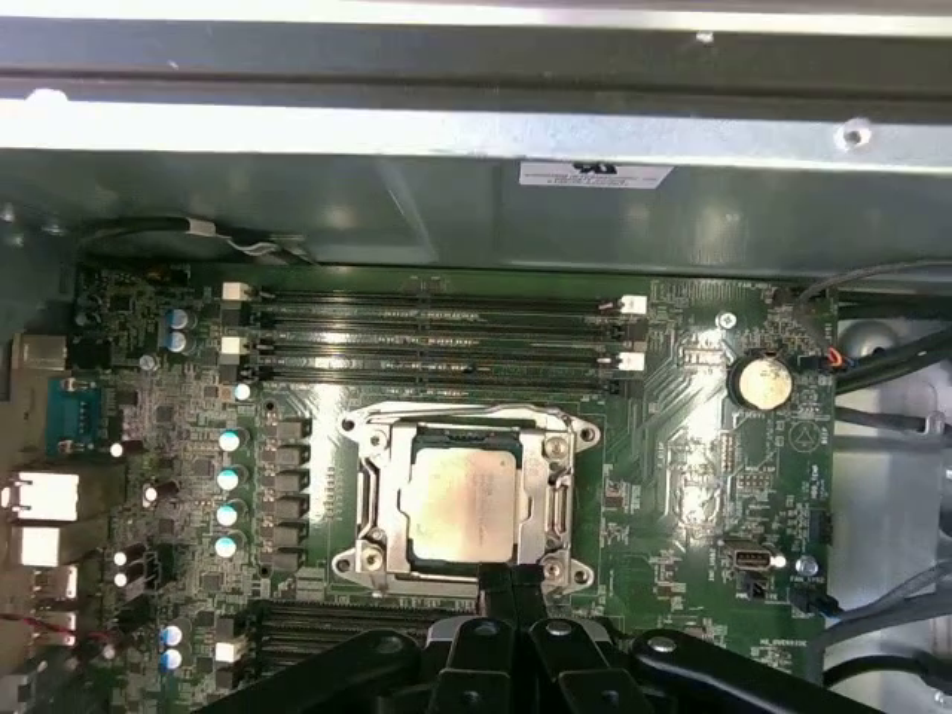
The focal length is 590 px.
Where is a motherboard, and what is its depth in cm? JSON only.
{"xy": [332, 439], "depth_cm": 23.2}
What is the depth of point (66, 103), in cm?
8.5
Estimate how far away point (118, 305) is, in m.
0.235
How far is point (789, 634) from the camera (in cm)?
22.7
